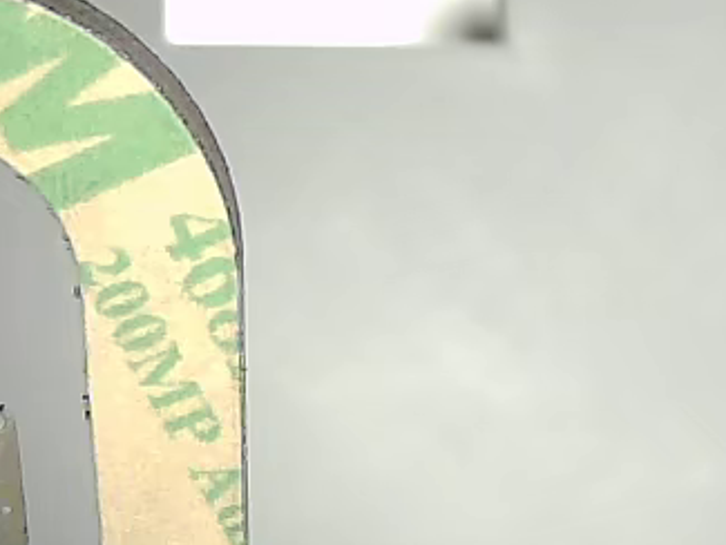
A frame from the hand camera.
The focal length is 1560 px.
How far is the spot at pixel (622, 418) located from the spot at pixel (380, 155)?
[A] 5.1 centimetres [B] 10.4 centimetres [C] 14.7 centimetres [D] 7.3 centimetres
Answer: [D] 7.3 centimetres
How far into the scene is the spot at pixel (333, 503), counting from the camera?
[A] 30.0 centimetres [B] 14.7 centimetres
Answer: [A] 30.0 centimetres
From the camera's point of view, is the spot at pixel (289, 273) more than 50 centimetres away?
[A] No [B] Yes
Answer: [A] No
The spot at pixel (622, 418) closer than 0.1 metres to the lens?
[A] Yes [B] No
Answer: [B] No
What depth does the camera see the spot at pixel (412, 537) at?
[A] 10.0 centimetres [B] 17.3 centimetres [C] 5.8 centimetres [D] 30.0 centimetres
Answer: [D] 30.0 centimetres
